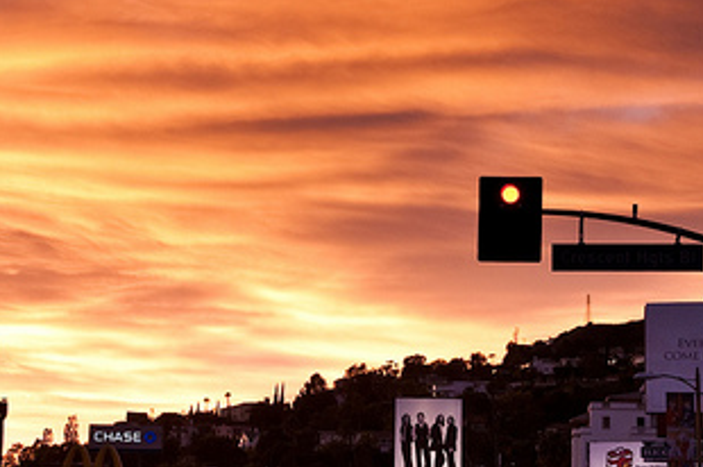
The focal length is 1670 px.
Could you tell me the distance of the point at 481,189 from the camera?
27.4 m

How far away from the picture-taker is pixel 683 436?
6970 centimetres

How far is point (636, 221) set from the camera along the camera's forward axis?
28.6 meters

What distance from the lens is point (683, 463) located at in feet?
224

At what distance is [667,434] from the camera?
73076 millimetres
